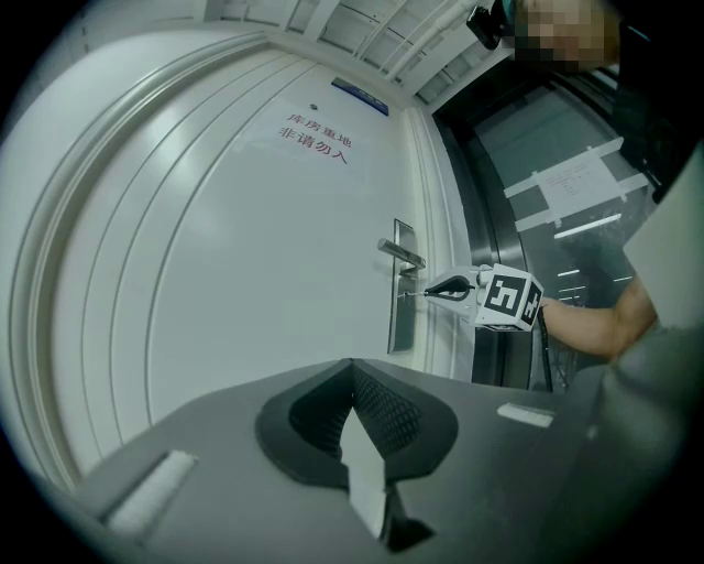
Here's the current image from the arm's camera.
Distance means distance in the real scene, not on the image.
<question>How far is it from the spot at pixel (442, 177) over to the spot at pixel (216, 388)? Reply in plain English.</question>
<answer>approx 92 centimetres</answer>
<question>Pick the farther one: the spot at pixel (387, 394) or the spot at pixel (263, 345). Reply in plain English.</question>
<answer>The spot at pixel (263, 345) is further.</answer>
<question>Report the depth value at the spot at pixel (300, 134). Reply in plain English.</question>
<answer>I'd estimate 33 centimetres.</answer>
<question>how far past the spot at pixel (432, 356) is the spot at pixel (442, 177), depth-wise
Reply in plain English.</question>
<answer>Something like 23 centimetres.</answer>
<question>I'm wondering how far the spot at pixel (263, 345) is from the spot at pixel (387, 394). Reply in plain English.</question>
<answer>23 centimetres or so.</answer>
